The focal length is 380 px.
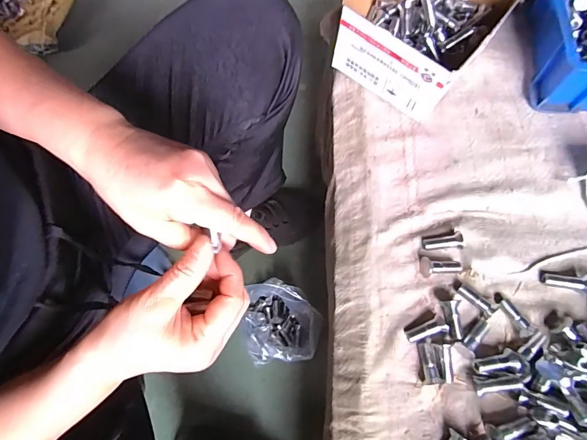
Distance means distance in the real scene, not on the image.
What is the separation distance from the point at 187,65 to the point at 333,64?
0.178 m

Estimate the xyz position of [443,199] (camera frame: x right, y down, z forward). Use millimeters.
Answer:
(153, -21, 397)

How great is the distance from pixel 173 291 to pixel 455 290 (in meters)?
0.264

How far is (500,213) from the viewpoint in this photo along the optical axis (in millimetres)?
405

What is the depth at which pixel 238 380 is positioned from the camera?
2.010ft

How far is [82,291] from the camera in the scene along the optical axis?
1.176ft

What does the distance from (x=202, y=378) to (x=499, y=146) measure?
54.2cm

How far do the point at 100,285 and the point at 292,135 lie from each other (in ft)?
1.800

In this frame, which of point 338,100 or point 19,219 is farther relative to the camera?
point 338,100

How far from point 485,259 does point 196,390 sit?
48.6 cm

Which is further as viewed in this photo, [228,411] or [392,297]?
[228,411]

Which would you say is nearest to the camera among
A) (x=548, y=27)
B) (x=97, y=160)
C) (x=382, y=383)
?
(x=97, y=160)

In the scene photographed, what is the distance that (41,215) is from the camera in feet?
1.013

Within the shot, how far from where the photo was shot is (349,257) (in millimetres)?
386

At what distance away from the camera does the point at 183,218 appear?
0.775 ft

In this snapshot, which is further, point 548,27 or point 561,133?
point 548,27

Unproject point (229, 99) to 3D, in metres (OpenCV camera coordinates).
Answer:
(-0.064, -0.119, 0.370)

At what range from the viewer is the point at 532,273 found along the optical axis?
14.84 inches

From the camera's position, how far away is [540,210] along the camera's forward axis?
1.326 ft

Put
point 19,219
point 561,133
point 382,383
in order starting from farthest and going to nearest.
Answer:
point 561,133 → point 382,383 → point 19,219

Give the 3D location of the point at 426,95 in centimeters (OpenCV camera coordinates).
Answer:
(13.6, -12.9, 39.9)

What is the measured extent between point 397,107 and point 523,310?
242mm

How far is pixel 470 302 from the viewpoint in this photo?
364mm
